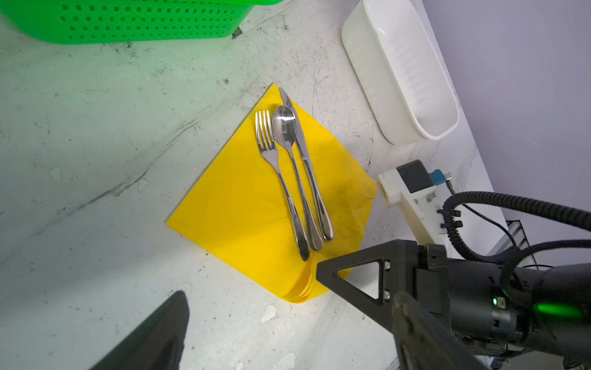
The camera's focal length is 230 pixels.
Depth estimate for the paper napkin located at (241, 199), please. (in m) Answer in a sentence. In this image, the depth of the paper napkin located at (241, 199) is roughly 0.240 m.
how far apart the paper napkin located at (241, 199) and the fork located at (272, 156)
(in m) Answer in a sentence. In the real scene, the paper napkin located at (241, 199) and the fork located at (272, 156) are separated by 0.061 m, point to point.
depth from camera for the point at (470, 110)
(in m) Answer in a sentence. The distance from the camera to the point at (470, 110) is 0.618 m.
